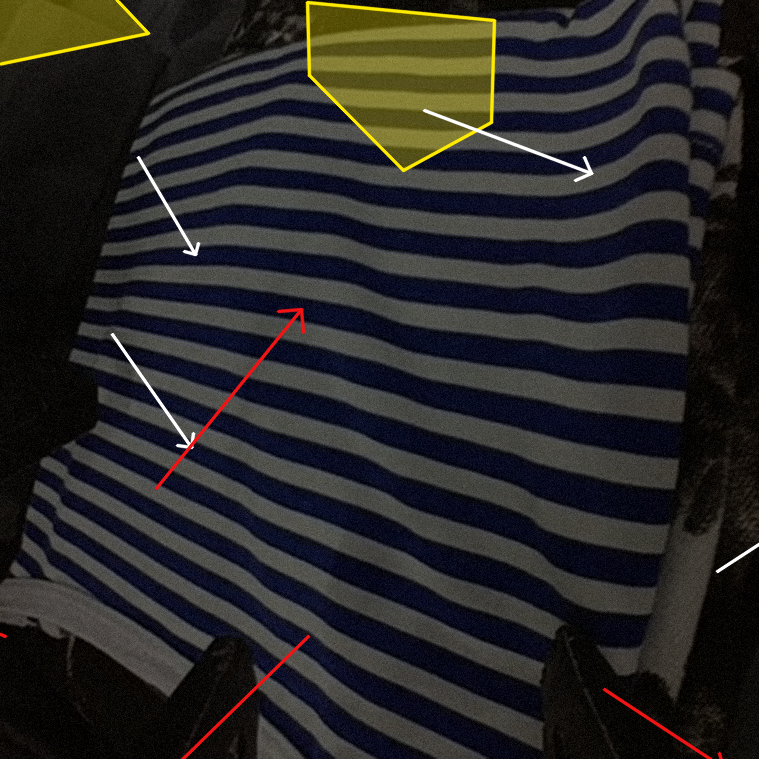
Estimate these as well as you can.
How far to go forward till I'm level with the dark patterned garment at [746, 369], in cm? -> 2.5 centimeters
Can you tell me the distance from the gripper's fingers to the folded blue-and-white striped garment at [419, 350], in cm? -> 5.7 centimeters
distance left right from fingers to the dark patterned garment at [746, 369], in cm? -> right by 5.7 centimeters
